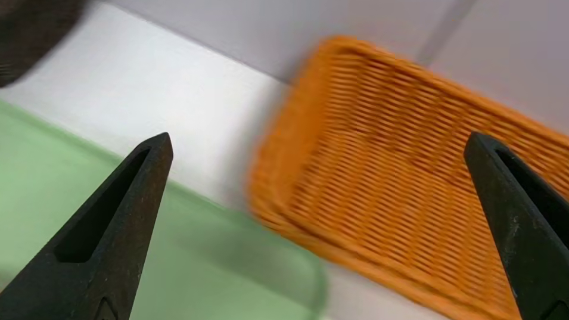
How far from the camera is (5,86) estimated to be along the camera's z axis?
334 millimetres

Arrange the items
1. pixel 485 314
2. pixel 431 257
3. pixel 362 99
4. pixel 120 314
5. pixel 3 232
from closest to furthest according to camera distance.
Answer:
pixel 120 314 → pixel 485 314 → pixel 3 232 → pixel 431 257 → pixel 362 99

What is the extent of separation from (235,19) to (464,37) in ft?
0.68

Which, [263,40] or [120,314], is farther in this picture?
[263,40]

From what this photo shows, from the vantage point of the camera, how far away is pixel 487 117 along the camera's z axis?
1.111 feet

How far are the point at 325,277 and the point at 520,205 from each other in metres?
0.23

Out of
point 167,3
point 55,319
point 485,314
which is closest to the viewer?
point 55,319

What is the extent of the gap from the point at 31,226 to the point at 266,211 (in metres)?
0.18

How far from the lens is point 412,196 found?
366 millimetres

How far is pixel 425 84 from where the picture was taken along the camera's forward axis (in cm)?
34.2

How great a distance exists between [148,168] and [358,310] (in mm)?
250

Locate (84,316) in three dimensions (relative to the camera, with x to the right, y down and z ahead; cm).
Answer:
(-3.4, 2.7, 6.6)

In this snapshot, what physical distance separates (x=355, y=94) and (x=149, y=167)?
0.29 meters

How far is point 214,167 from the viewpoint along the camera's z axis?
34.2cm

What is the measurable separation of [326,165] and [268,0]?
6.26 inches

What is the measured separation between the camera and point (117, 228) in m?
0.08

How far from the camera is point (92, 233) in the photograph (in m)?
0.08

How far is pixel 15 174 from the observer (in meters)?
0.29

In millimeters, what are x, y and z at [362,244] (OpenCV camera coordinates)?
(66, 71, 326)

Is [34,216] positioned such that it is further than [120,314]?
Yes

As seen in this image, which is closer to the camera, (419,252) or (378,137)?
(419,252)

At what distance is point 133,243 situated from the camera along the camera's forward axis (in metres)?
0.09

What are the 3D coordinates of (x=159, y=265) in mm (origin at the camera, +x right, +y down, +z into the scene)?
(-91, 77, 281)
